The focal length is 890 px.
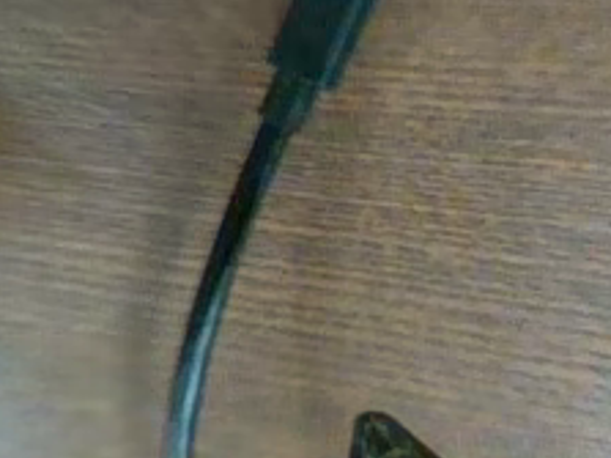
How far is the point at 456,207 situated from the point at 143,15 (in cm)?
5.2

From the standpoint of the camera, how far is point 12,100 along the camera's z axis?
138mm

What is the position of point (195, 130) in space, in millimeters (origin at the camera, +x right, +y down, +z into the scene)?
(-17, -15, 132)

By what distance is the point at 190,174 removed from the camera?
0.443ft

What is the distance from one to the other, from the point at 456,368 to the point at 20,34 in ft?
0.270

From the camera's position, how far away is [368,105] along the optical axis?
126 millimetres

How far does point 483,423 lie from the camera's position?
0.454 ft

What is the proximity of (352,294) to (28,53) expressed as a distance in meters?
0.062

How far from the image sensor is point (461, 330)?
0.134m

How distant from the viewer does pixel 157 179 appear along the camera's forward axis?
0.137 m

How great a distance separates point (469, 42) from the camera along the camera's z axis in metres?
0.120

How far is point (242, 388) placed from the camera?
0.145m

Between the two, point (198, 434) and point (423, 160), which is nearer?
point (423, 160)

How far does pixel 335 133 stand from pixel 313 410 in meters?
0.044

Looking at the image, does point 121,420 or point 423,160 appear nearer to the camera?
point 423,160

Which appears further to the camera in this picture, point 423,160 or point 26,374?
point 26,374

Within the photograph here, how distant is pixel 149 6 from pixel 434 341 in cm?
6.4

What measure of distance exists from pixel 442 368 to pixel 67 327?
0.199ft

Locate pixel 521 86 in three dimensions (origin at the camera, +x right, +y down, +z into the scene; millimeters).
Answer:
(28, -19, 121)

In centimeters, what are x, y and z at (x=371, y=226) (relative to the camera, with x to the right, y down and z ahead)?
(0.9, -0.1, 13.2)

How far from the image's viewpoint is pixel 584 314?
0.425 ft
